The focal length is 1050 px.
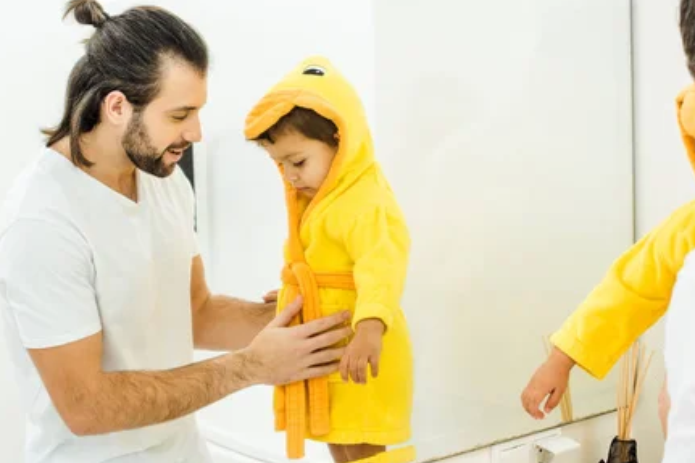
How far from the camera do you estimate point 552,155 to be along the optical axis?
1.72 meters

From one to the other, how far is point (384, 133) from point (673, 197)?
0.65 metres

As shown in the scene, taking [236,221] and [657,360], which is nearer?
[236,221]

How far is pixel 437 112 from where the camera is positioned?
1.49 metres

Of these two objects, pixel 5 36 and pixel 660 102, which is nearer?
pixel 5 36

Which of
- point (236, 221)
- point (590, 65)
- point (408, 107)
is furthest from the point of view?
point (590, 65)

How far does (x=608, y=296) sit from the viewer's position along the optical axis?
1.52m

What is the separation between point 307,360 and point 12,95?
47 cm

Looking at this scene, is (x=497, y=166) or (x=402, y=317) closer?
(x=402, y=317)

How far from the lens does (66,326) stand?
105 centimetres

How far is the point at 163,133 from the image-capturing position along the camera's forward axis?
112 centimetres

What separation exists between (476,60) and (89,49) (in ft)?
2.25

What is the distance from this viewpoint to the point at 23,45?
1.01 m

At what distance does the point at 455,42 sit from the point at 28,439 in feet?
2.74

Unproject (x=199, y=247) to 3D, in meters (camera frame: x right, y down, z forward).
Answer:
(-0.17, 0.02, 1.17)

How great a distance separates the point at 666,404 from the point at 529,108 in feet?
2.24

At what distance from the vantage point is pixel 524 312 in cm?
169

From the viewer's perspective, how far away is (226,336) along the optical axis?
1.19 meters

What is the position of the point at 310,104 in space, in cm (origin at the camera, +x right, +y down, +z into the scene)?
(-4, -15, 123)

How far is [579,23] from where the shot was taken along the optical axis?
175 centimetres

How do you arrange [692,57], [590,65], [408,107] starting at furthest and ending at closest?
[590,65] → [408,107] → [692,57]

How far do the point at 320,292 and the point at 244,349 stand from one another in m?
0.12

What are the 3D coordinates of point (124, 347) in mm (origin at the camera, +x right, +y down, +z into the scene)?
(-236, 123, 1110)
